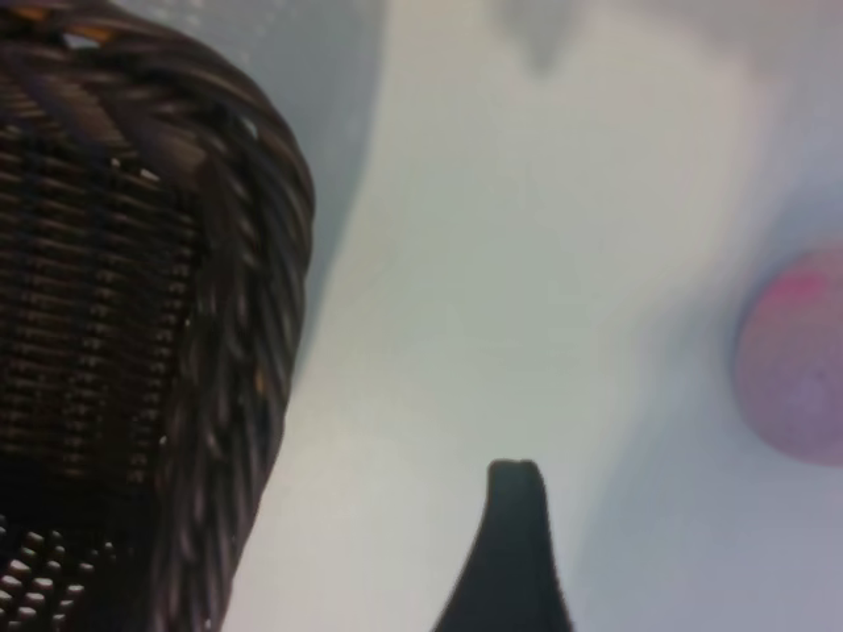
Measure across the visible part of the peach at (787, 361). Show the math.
Real size ≈ 8.1 cm
Opposite edges: (787, 262), (787, 454)
Apparent size = 454 - 262 = 192 px
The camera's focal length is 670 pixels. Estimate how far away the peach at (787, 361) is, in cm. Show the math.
Depth = focal length · real size / apparent size = 670 · 8.1 / 192 = 28.3 cm
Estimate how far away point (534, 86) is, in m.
0.268
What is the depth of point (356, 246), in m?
0.276
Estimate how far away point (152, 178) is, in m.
0.260
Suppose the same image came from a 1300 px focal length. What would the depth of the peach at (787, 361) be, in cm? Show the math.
Depth = focal length · real size / apparent size = 1300 · 8.1 / 192 = 54.8 cm
